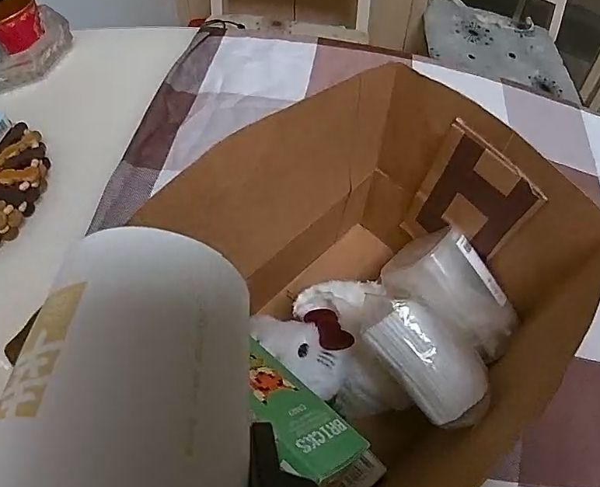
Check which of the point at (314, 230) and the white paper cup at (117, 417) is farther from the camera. the point at (314, 230)
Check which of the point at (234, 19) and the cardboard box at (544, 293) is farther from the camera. the point at (234, 19)
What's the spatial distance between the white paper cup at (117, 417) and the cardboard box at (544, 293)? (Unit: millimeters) 247 millimeters
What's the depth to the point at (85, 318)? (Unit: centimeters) 8.7 centimeters
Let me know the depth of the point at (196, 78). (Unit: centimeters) 46.4 centimeters
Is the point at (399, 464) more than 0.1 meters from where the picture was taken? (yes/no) yes
